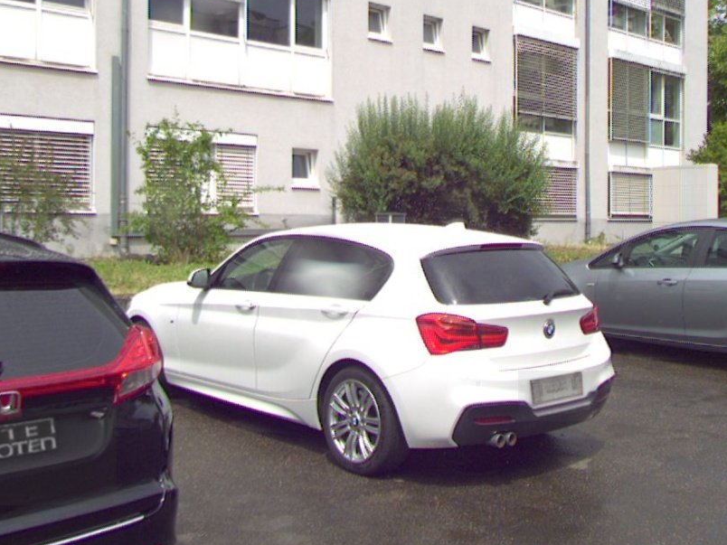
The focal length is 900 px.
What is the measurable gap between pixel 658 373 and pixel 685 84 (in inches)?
847

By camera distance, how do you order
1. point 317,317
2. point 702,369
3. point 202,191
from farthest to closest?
point 202,191 → point 702,369 → point 317,317

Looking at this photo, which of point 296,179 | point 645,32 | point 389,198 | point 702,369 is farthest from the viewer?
point 645,32

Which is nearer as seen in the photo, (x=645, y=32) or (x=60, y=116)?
(x=60, y=116)

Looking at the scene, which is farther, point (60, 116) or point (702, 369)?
point (60, 116)

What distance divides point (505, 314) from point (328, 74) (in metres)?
13.4

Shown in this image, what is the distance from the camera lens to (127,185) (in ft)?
48.2

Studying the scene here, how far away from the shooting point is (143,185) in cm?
1235

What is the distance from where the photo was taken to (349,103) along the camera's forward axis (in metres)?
18.1

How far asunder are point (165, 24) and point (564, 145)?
39.5 feet

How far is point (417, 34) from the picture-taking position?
1941 cm

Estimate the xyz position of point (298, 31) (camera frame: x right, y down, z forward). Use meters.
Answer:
(-1.41, -5.08, 19.29)

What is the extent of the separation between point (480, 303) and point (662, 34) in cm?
2464

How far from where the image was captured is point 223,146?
16.1 metres

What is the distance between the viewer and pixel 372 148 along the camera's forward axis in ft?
44.2

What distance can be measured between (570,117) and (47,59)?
14.6 meters

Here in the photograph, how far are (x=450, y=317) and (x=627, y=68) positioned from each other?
22.5 m

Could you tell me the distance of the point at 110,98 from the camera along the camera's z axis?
14.4 m

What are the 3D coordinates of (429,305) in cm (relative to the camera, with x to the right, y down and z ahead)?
(37, 18, 514)

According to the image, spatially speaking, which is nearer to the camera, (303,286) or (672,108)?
(303,286)

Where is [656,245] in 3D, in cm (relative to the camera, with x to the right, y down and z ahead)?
(314, -29, 972)

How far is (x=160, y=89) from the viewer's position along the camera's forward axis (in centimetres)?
1505

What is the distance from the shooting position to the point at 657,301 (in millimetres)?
9529
